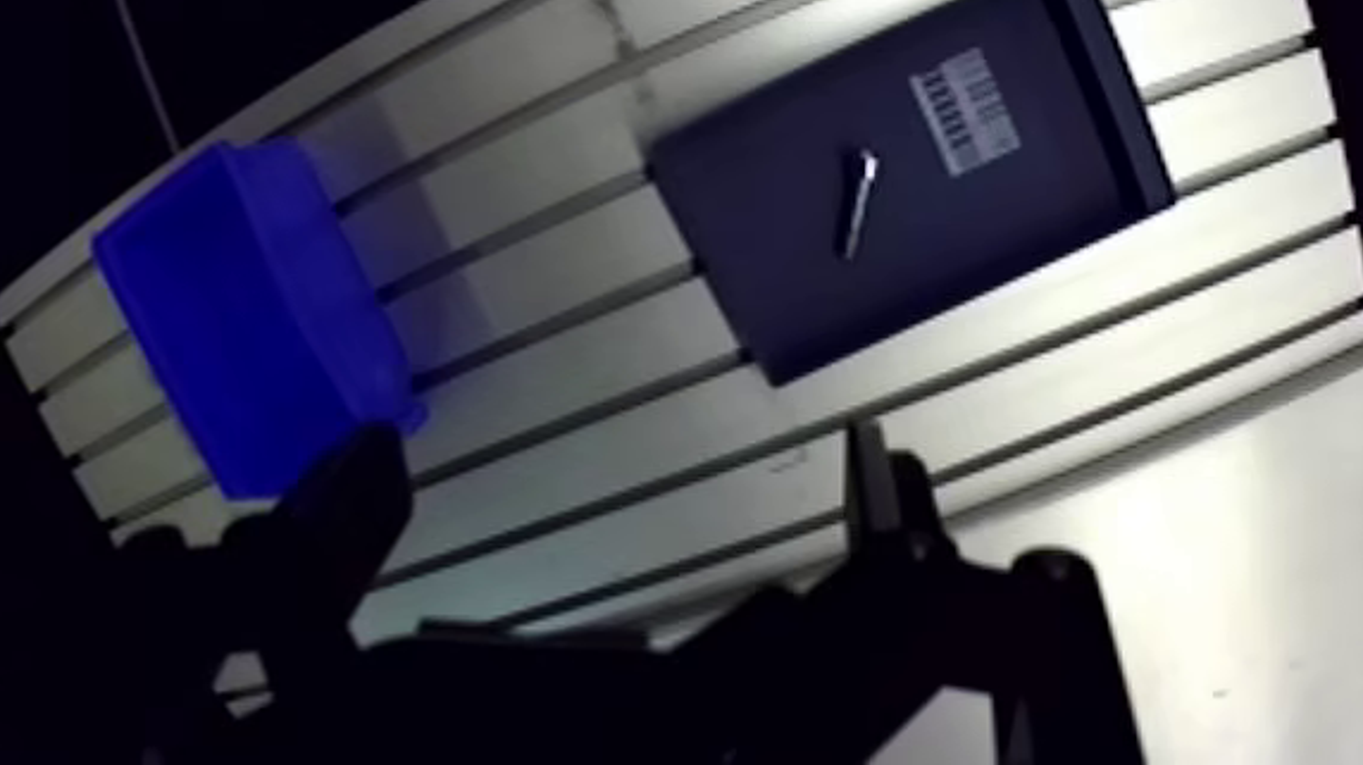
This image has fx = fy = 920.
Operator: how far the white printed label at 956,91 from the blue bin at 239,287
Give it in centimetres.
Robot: approximately 38.6 cm
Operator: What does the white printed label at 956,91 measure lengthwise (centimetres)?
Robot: approximately 5.1 cm
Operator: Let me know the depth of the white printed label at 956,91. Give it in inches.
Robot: approximately 15.8 in
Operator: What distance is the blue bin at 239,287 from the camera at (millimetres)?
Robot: approximately 434 mm
